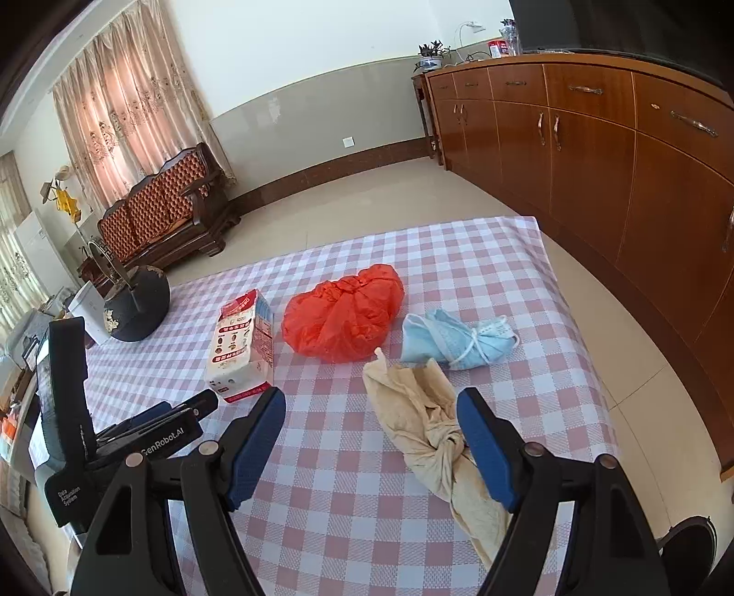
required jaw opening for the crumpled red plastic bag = 6.2 cm
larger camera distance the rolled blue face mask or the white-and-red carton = the white-and-red carton
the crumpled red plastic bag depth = 19.0 cm
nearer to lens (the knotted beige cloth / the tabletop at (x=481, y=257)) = the knotted beige cloth
